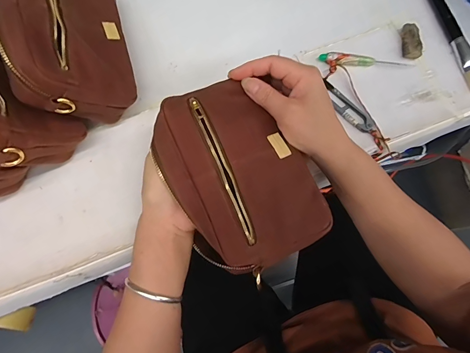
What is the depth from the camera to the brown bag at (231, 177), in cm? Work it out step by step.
Opposite edges: (192, 91), (280, 260)
Actual size parallel to the image plane ≈ 18.7 cm
Size in the image = √((280 − 192)² + (260 − 91)²) = 191 px
Focal length ≈ 310 px
Depth = focal length × actual size / size in the image = 310 × 18.7 / 191 = 30.4 cm
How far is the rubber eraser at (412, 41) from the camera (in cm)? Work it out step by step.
Opposite edges: (409, 22), (413, 59)
Actual size parallel to the image plane ≈ 4.8 cm
Size in the image = √((413 − 409)² + (59 − 22)²) = 37 px
Depth = focal length × actual size / size in the image = 310 × 4.8 / 37 = 40.2 cm
